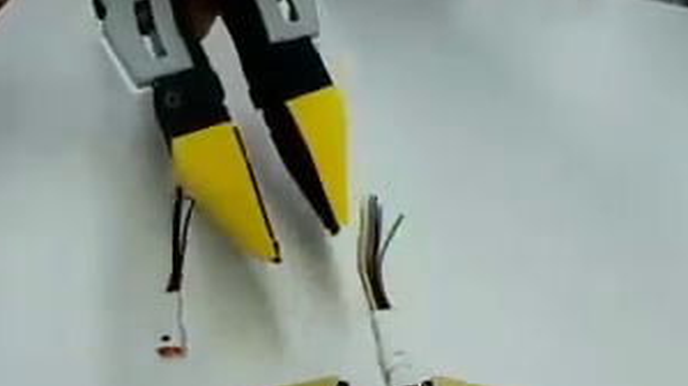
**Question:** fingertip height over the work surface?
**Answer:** 4.7cm.

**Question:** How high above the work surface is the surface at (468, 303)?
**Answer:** 0.0cm.

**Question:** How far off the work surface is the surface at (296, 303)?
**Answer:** 0.0cm.

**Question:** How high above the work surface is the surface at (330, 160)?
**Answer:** 6.4cm.

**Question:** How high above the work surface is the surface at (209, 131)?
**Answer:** 7.7cm.

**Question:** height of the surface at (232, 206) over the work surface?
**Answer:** 6.1cm.

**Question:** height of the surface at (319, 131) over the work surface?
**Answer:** 7.1cm.

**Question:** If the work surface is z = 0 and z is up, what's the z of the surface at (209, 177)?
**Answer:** 6.8cm.

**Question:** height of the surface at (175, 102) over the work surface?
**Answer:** 8.4cm.

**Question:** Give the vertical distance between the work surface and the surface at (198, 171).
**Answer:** 7.0cm.

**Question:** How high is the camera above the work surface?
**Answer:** 17.0cm.

